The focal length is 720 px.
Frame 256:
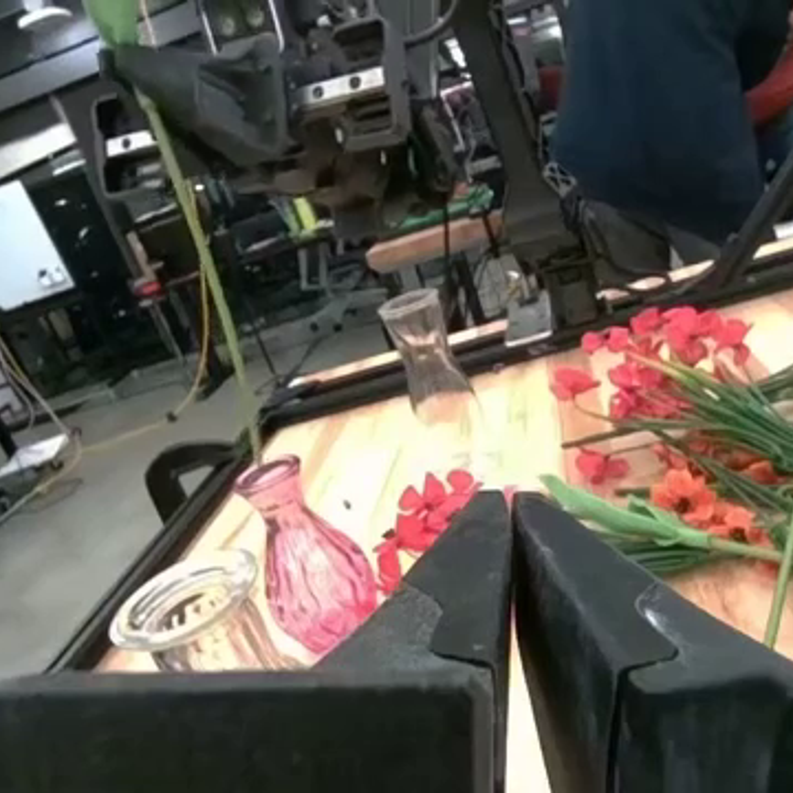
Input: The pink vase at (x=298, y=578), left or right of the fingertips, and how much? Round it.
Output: 3 inches left
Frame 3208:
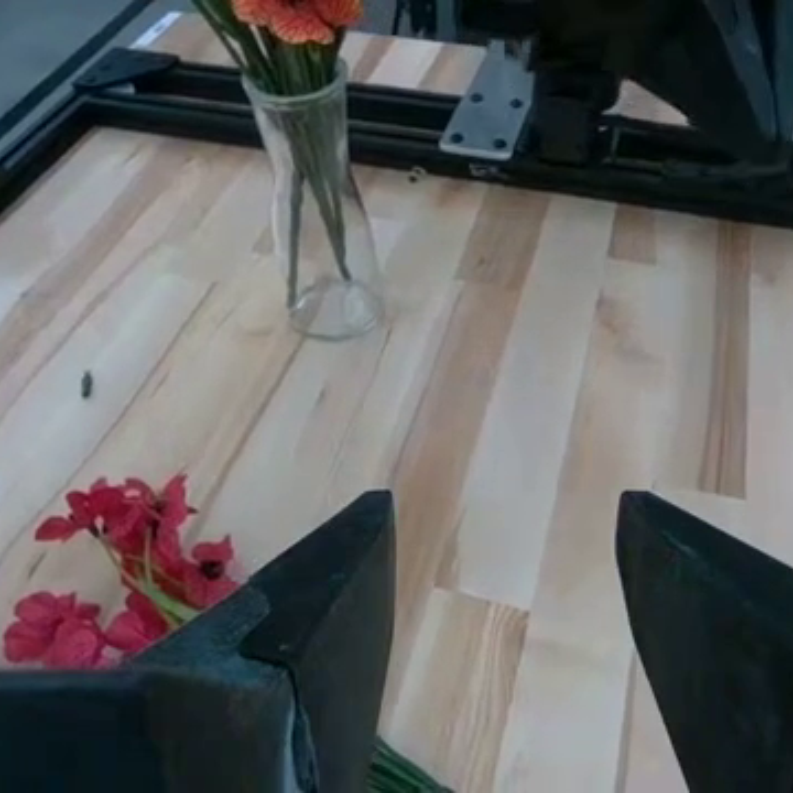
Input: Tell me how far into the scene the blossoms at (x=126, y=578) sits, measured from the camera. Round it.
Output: 11 inches
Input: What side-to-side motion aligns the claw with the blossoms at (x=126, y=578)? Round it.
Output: 5 inches left
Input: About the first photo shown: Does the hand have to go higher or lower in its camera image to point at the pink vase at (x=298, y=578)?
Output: down
